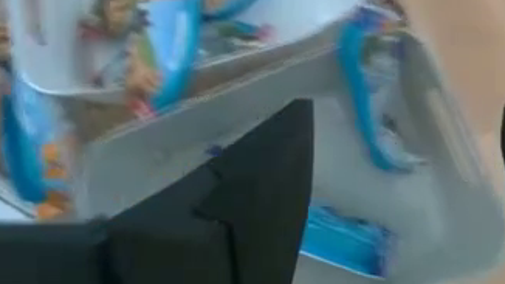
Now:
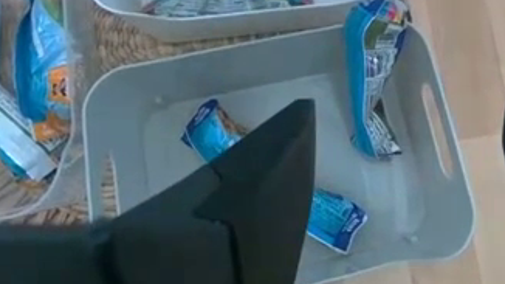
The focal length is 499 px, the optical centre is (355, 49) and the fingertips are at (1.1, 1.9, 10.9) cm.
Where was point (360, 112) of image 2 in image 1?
[369, 129]
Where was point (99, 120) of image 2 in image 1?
[102, 188]
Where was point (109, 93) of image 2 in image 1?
[109, 159]
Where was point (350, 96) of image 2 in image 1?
[357, 114]
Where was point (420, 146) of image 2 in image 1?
[439, 154]
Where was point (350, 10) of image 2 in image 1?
[341, 30]
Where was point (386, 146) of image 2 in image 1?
[402, 158]
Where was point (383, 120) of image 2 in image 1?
[397, 134]
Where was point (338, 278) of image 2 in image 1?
out of view
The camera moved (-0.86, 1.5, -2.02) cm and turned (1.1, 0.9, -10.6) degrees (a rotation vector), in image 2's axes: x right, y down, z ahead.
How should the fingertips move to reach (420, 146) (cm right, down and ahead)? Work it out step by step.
In image 1: (439, 154)
Lens distortion: small
With the camera's turn undone = (439, 154) rotated by (-1.1, -0.9, 10.6) degrees = (410, 177)
Disparity in y = 177 - 146 = 31 px
Pixels from centre = 177 - 49 = 128 px
Depth = (focal length × move down - pixels from centre × move ahead) / disparity = (499 × 1.5 - 128 × (-2.02)) / 31 = (748.5 - (-258.56)) / 31 = 1007.06 / 31 = 32.5 cm
Right of the camera = (x - centre x) × depth / focal length = (420 - 355) × 32.5 / 499 = 4.2 cm
Down from the camera = (y - centre y) × depth / focal length = (146 - 49) × 32.5 / 499 = 6.3 cm
From the fingertips = (right, down, depth) - fingertips = (4.2, 6.3, 32.5) - (1.1, 1.9, 10.9) = (3.1, 4.4, 21.6) cm
Between the fingers? no
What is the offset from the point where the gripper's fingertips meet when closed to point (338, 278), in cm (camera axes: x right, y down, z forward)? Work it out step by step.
In image 1: out of view, so can't triangulate
Estimated depth ≈ 27.6 cm
Right of the camera = (x - centre x) × depth / focal length = (338 - 355) × 27.6 / 499 = -0.9 cm
Down from the camera = (y - centre y) × depth / focal length = (278 - 49) × 27.6 / 499 = 12.7 cm
From the fingertips = (right, down, depth) - fingertips = (-0.9, 12.7, 27.6) - (1.1, 1.9, 10.9) = (-2.0, 10.8, 16.7) cm
Between the fingers? no
